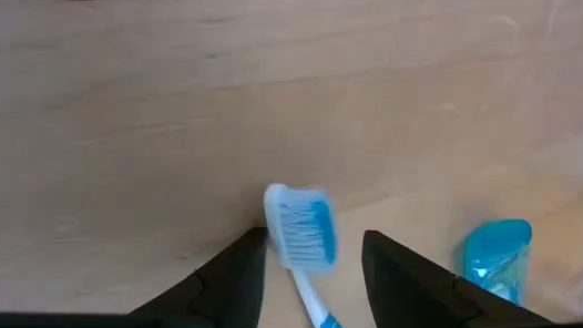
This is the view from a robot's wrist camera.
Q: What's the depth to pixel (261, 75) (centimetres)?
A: Pixel (261, 75) sits about 8.0 centimetres away.
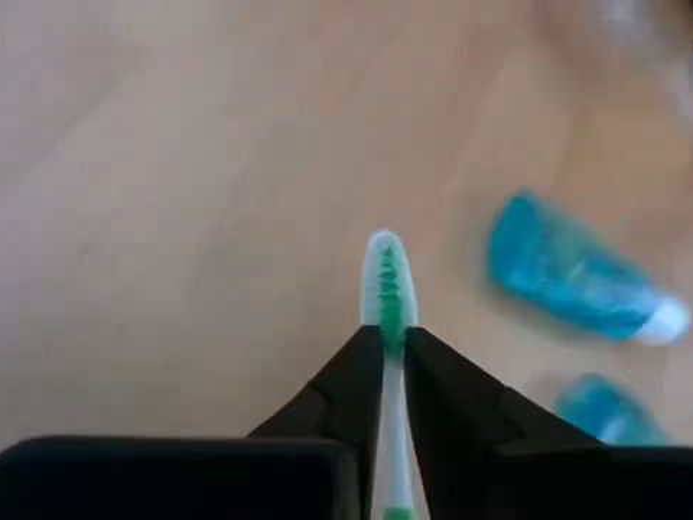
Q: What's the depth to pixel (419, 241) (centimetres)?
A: Pixel (419, 241) sits about 15.5 centimetres away.
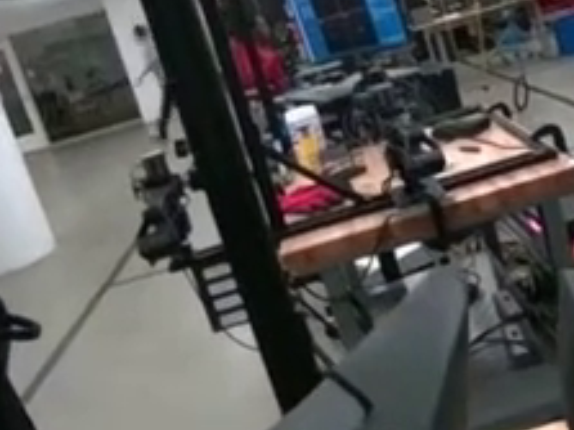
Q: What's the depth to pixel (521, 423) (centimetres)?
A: Pixel (521, 423) sits about 207.1 centimetres away.
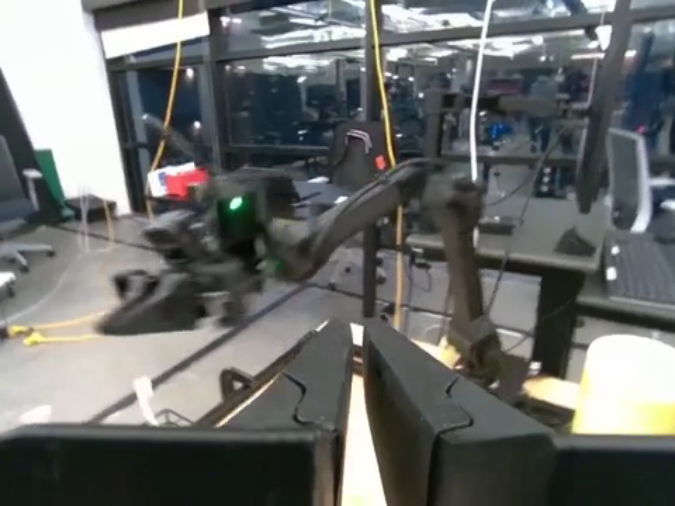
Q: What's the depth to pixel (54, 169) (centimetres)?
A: Pixel (54, 169) sits about 464.3 centimetres away.
